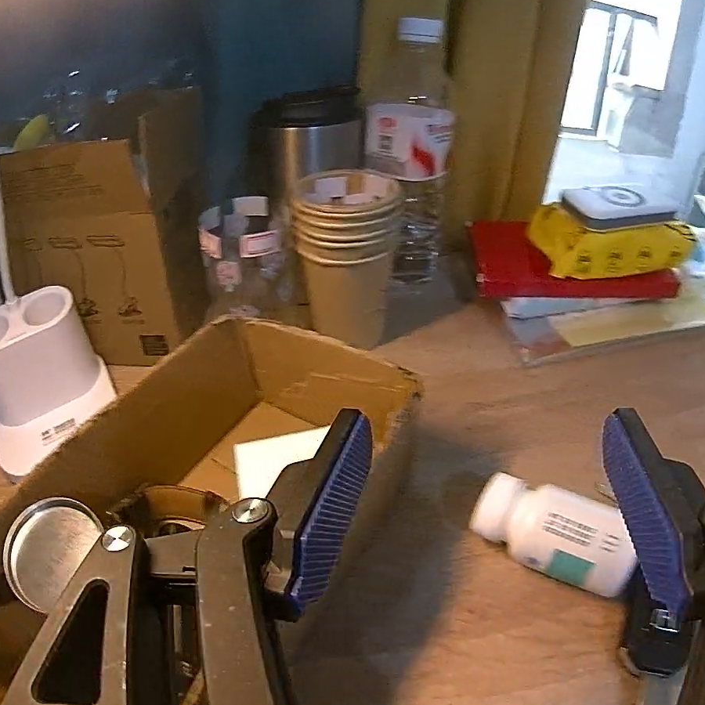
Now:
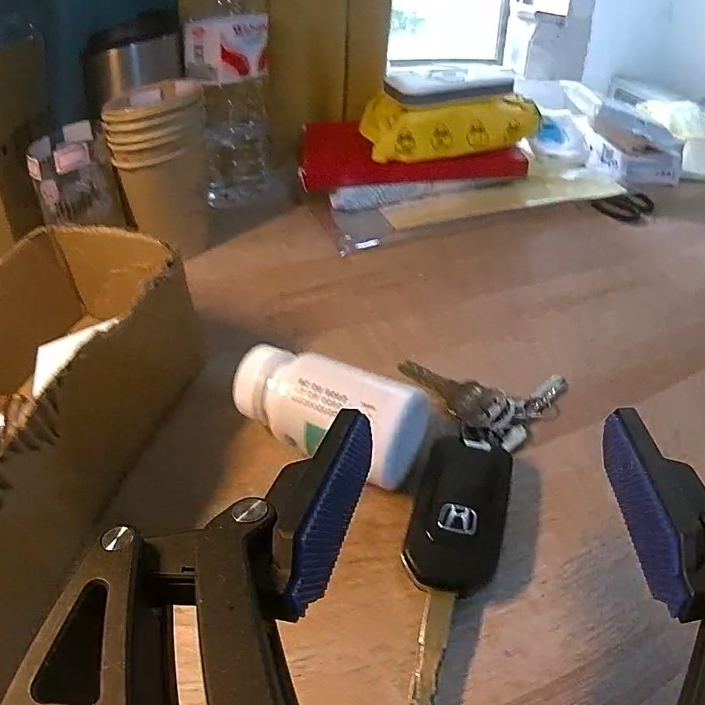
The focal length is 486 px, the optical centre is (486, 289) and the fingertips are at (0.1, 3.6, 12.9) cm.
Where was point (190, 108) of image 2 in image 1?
[393, 213]
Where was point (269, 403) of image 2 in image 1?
[513, 529]
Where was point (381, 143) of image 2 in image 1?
[562, 261]
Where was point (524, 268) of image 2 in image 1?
[684, 392]
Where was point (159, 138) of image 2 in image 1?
[360, 240]
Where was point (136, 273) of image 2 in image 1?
[353, 386]
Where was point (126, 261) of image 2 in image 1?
[338, 370]
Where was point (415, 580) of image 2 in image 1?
[632, 668]
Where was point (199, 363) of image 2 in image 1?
[409, 473]
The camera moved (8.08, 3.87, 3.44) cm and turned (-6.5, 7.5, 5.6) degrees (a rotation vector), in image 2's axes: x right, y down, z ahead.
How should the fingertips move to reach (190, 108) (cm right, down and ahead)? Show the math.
In image 1: (393, 213)
Lens distortion: too large to triangulate
Depth ≈ 24.4 cm
Right of the camera ≈ -18.3 cm
Down from the camera ≈ -11.2 cm
Offset = (right, down, depth) - fingertips = (-18.3, -11.2, 24.4) - (0.1, 3.6, 12.9) = (-18.4, -14.8, 11.5) cm
Would the fingertips close on that exact spot? no
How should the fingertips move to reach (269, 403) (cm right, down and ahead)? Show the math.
In image 1: (513, 529)
Lens distortion: too large to triangulate
Depth ≈ 17.5 cm
Right of the camera ≈ -8.6 cm
Down from the camera ≈ 4.5 cm
Offset = (right, down, depth) - fingertips = (-8.6, 4.5, 17.5) - (0.1, 3.6, 12.9) = (-8.7, 0.9, 4.6) cm
Would the fingertips close on that exact spot? no
